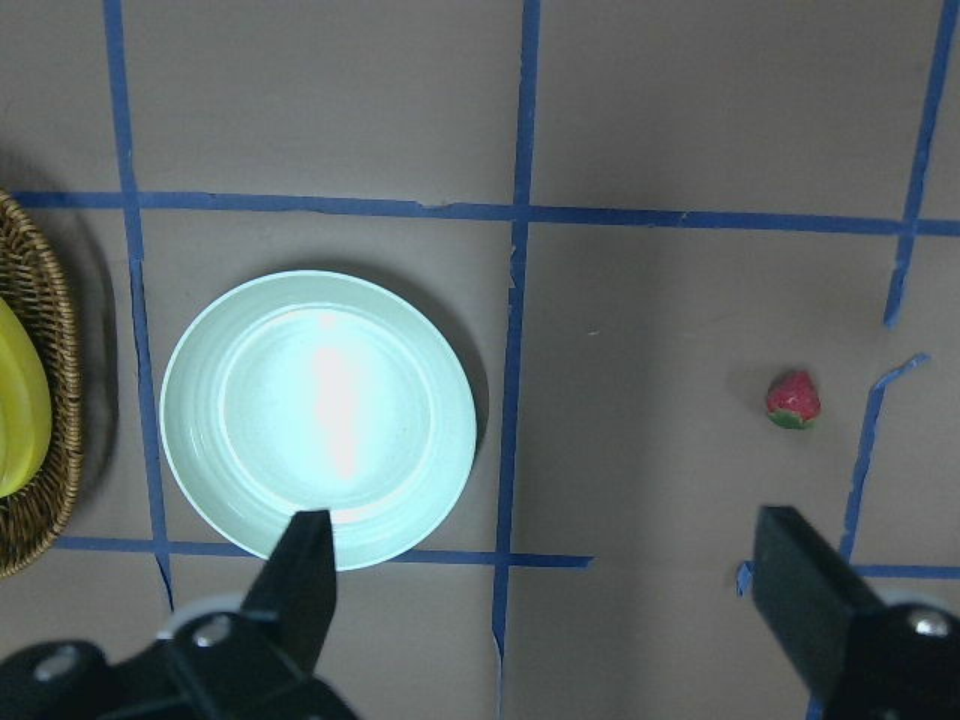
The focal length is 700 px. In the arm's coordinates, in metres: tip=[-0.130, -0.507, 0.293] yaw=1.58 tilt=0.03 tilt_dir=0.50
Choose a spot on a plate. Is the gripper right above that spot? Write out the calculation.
Plate: at (315, 393)
Going straight down, the gripper lands at: (512, 309)
Error right in the picture ≈ -0.127 m
Error up in the picture ≈ -0.051 m
Picture right, in the arm's axes = (cos(yaw), sin(yaw)) = (cos(1.58), sin(1.58)) = (-0.009, 1.000)
Picture up, in the arm's axes = (-sin(yaw), cos(yaw)) = (-1.000, -0.009)
Move = error right × picture right + error up × picture up = -0.127 × (-0.009, 1.000) + (-0.051) × (-1.000, -0.009) = (0.052, -0.127) m
Goal = tip + move = (-0.130, -0.507) + (0.052, -0.127) = (-0.078, -0.634) m
Length of the move = √(0.052² + (-0.127)²) = 0.137 m
Lined up (within 0.02 m)? 0.137 ≥ 0.02, so no
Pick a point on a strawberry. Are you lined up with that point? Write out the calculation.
Strawberry: at (791, 398)
Going straight down, the gripper lands at: (512, 309)
Error right in the picture ≈ 0.171 m
Error up in the picture ≈ -0.055 m
Picture right, in the arm's axes = (cos(yaw), sin(yaw)) = (cos(1.58), sin(1.58)) = (-0.009, 1.000)
Picture up, in the arm's axes = (-sin(yaw), cos(yaw)) = (-1.000, -0.009)
Move = error right × picture right + error up × picture up = 0.171 × (-0.009, 1.000) + (-0.055) × (-1.000, -0.009) = (0.053, 0.171) m
Goal = tip + move = (-0.130, -0.507) + (0.053, 0.171) = (-0.077, -0.336) m
Length of the move = √(0.053² + 0.171²) = 0.179 m
Lined up (within 0.02 m)? 0.179 ≥ 0.02, so no
